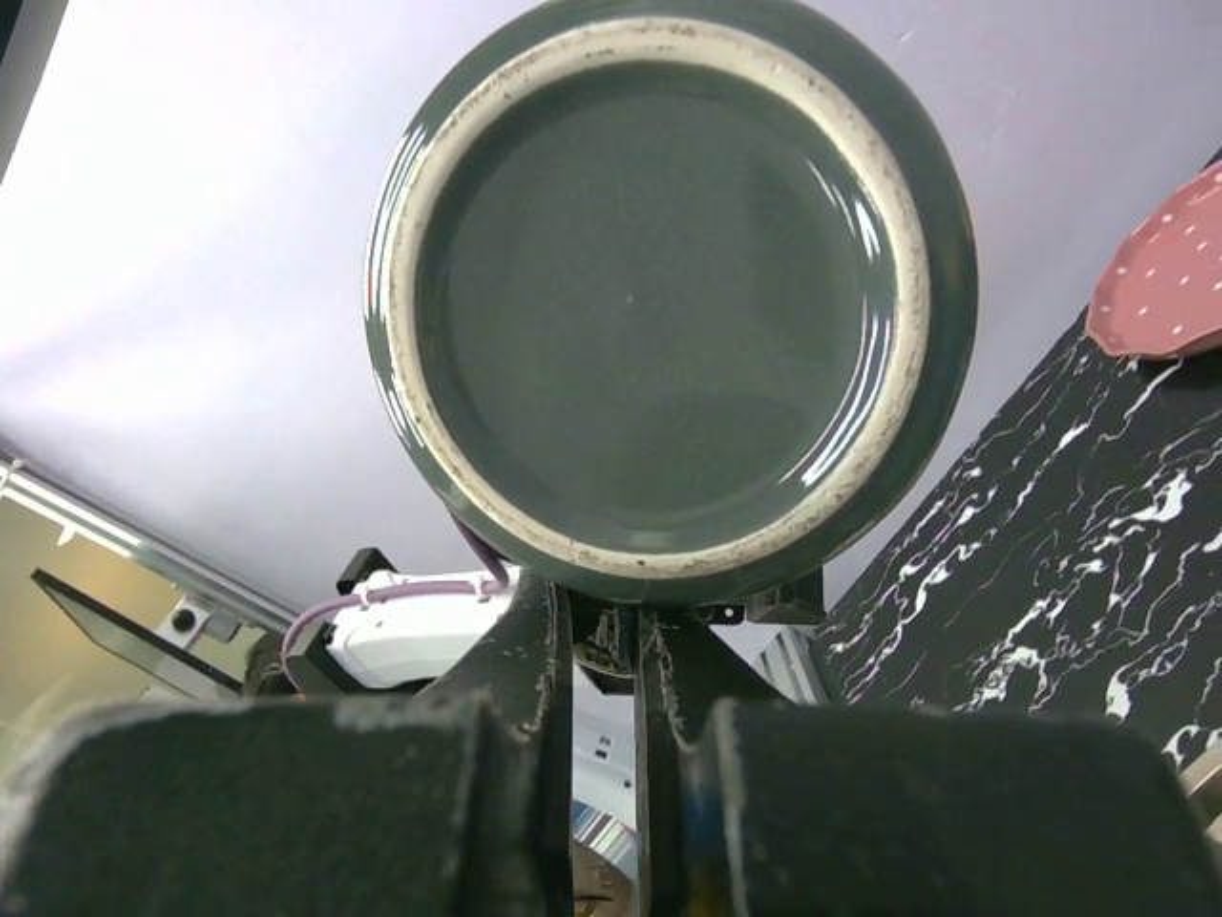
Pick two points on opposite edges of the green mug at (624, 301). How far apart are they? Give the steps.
Real size ≈ 7.7 cm
Edge pixels: (367, 301), (974, 301)
Size in pixels = 974 - 367 = 607 px
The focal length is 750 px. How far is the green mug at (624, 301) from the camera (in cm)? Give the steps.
Distance = focal length * real size / size in pixels = 750 * 7.7 / 607 = 9.5 cm
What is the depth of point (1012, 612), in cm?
55.8
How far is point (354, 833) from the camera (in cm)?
3.2
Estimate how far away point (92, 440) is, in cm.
78.1
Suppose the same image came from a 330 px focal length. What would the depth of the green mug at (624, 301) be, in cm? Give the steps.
Distance = focal length * real size / size in pixels = 330 * 7.7 / 607 = 4.2 cm
